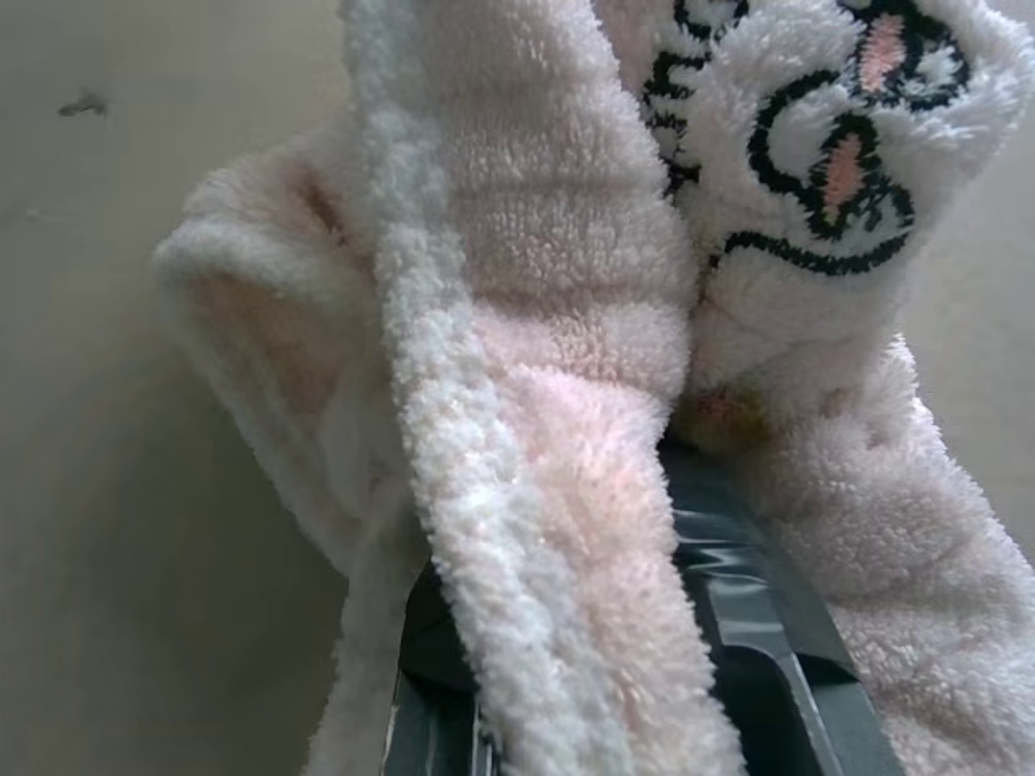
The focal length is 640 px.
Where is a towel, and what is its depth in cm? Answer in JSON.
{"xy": [576, 227], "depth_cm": 6.2}
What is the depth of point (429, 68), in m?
0.061
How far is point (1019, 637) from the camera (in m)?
0.076
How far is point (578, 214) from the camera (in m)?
0.062
